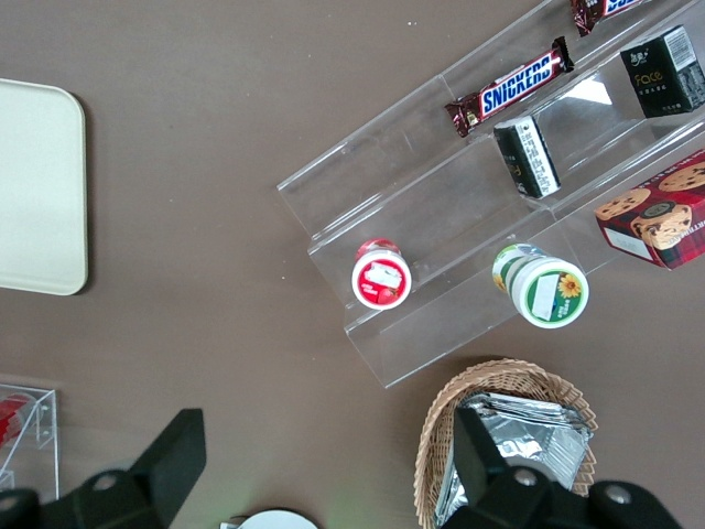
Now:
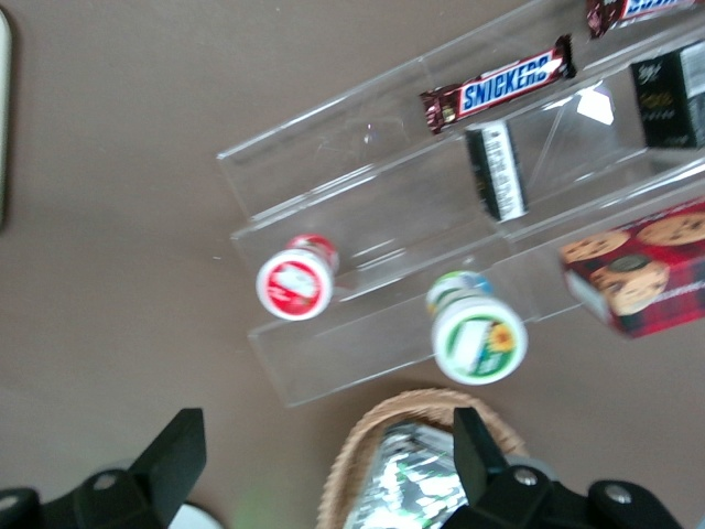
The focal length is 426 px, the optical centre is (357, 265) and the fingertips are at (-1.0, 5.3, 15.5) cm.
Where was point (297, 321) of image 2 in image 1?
[387, 309]
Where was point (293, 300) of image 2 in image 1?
[383, 292]
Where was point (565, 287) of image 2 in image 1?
[606, 240]
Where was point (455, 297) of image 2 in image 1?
[522, 262]
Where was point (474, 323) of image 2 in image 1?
[546, 277]
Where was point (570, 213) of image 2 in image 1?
[594, 182]
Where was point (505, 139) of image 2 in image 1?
[533, 130]
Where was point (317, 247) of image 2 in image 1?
[387, 247]
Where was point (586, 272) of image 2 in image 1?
[624, 223]
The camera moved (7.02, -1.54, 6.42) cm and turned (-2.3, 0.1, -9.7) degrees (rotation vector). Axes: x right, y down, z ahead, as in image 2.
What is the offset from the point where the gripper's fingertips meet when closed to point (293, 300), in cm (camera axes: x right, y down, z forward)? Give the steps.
Same point in image 1: (383, 292)
Lens distortion: small
With the camera's turn undone = (383, 292) rotated by (2.3, -0.1, 9.7) degrees = (379, 279)
Disparity in x = 379 - 293 = 86 px
Pixels from centre = 379 - 357 = 22 px
Depth = (focal length · move right - pixels from centre · move ahead) / disparity = (426 · 7.02 - 22 · 6.42) / 86 = (2990.52 - 141.24) / 86 = 2849.28 / 86 = 33.1 cm
Right of the camera = (x - centre x) · depth / focal length = (293 - 357) · 33.1 / 426 = -5.0 cm
Down from the camera = (y - centre y) · depth / focal length = (300 - 265) · 33.1 / 426 = 2.7 cm
Offset = (right, down, depth) - fingertips = (-5.0, 2.7, 33.1) - (-1.0, 5.3, 15.5) = (-4.0, -2.6, 17.6) cm
Between the fingers? no
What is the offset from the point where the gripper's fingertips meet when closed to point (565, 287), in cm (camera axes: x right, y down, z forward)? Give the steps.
Same point in image 1: (606, 240)
Lens distortion: small
With the camera's turn undone = (606, 240) rotated by (2.3, -0.1, 9.7) degrees = (607, 265)
Disparity in x = 607 - 565 = 42 px
Pixels from centre = 607 - 357 = 250 px
Depth = (focal length · move right - pixels from centre · move ahead) / disparity = (426 · 7.02 - 250 · 6.42) / 42 = (2990.52 - 1605) / 42 = 1385.52 / 42 = 33.0 cm
Right of the camera = (x - centre x) · depth / focal length = (565 - 357) · 33.0 / 426 = 16.1 cm
Down from the camera = (y - centre y) · depth / focal length = (287 - 265) · 33.0 / 426 = 1.7 cm
Offset = (right, down, depth) - fingertips = (16.1, 1.7, 33.0) - (-1.0, 5.3, 15.5) = (17.1, -3.6, 17.5) cm
Between the fingers? no
